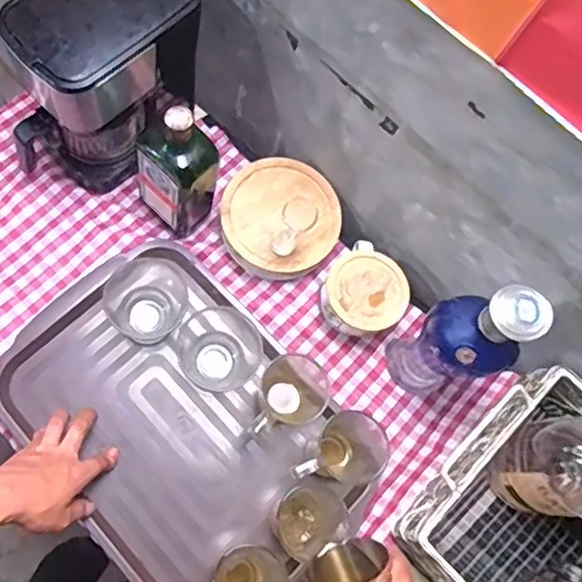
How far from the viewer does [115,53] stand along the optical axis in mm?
586

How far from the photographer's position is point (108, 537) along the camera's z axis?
2.254ft

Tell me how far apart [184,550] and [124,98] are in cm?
50.5

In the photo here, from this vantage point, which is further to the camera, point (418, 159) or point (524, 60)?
point (418, 159)

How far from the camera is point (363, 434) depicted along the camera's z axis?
659mm

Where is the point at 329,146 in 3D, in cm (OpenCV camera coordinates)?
(4.6, -18.1, 76.3)

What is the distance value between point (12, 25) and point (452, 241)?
52.6 centimetres

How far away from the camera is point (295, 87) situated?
2.356 ft

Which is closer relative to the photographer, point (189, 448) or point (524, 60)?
point (524, 60)

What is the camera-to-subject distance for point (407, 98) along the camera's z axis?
0.608m

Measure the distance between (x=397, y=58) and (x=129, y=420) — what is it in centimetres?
49.8

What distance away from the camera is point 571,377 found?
2.298ft

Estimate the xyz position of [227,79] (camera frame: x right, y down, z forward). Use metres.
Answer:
(-0.087, -0.288, 0.810)

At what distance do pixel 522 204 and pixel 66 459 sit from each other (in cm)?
52.1

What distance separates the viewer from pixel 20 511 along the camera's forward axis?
21.53 inches

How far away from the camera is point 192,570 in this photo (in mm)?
686

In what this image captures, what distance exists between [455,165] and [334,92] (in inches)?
6.25

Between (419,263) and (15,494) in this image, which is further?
(419,263)

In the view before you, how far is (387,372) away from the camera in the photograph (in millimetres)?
806

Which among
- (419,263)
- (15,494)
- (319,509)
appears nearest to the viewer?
(15,494)

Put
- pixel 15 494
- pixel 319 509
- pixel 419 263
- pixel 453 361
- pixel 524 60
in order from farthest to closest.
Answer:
pixel 419 263 → pixel 319 509 → pixel 453 361 → pixel 15 494 → pixel 524 60

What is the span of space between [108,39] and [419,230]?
410 millimetres

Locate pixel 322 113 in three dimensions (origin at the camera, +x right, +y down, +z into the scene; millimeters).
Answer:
(36, -210, 719)
